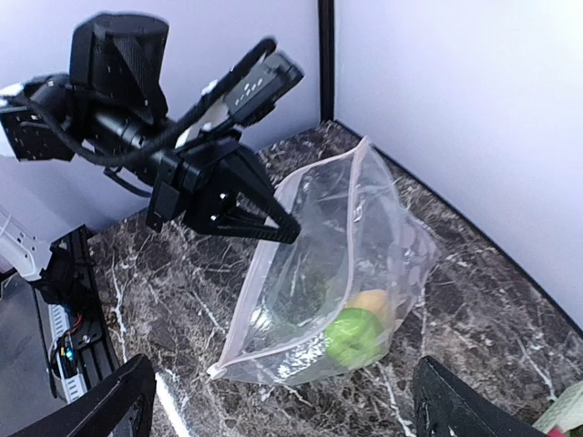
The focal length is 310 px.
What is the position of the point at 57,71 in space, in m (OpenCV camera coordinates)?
(-0.422, -0.277, 0.433)

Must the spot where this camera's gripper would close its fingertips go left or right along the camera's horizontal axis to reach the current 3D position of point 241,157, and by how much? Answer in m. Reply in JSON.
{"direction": "left", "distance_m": 0.031}

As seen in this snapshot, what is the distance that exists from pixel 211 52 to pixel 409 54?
1.344 feet

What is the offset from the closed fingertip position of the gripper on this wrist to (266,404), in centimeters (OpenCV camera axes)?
(-2.5, 21.7, 30.5)

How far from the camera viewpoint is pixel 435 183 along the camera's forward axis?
25.41 inches

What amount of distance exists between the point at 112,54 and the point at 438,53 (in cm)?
54.7

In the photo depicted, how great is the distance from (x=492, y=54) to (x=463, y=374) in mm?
521

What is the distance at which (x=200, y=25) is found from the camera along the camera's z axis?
0.531 meters

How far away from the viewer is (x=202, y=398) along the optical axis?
40.6 cm

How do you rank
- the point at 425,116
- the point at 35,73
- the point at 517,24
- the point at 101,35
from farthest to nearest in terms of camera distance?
the point at 425,116
the point at 35,73
the point at 517,24
the point at 101,35

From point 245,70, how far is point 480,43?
0.471 m

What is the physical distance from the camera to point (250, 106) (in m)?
0.189

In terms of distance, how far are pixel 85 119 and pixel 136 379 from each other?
223mm

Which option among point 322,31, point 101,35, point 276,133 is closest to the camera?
point 101,35

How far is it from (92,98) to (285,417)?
0.446 m

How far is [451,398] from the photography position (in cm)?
6.7

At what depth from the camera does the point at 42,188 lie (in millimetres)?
544

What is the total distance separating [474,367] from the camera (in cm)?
39.4

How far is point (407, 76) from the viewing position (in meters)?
0.570

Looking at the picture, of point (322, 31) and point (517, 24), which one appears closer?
point (517, 24)

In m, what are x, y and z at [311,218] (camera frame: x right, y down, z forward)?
(0.021, -0.001, 0.240)

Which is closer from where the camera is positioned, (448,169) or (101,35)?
(101,35)

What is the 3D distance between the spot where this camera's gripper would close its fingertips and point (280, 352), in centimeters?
14.6

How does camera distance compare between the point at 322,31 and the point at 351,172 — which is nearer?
the point at 351,172

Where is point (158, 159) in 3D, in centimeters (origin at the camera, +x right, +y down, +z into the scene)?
(-8.5, -4.0, 19.9)

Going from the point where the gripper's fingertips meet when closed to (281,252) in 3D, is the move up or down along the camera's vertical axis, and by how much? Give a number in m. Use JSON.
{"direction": "up", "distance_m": 0.025}

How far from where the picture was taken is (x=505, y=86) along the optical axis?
396 mm
